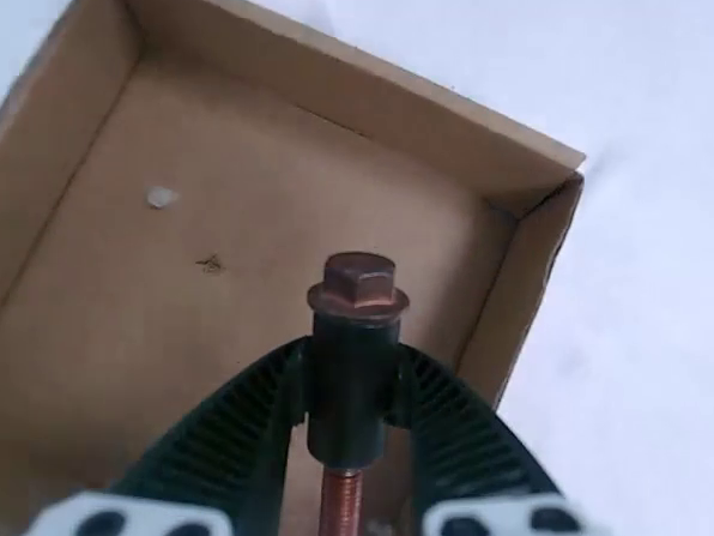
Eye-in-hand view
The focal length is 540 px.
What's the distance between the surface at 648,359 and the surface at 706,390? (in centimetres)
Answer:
about 2.3 cm
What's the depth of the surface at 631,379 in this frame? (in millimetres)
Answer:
about 186 mm
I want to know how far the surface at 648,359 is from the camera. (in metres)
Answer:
about 0.187 m
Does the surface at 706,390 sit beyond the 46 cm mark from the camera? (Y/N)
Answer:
N
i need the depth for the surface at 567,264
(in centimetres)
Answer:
about 19.0 cm
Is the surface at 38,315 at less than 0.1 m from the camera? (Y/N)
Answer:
N
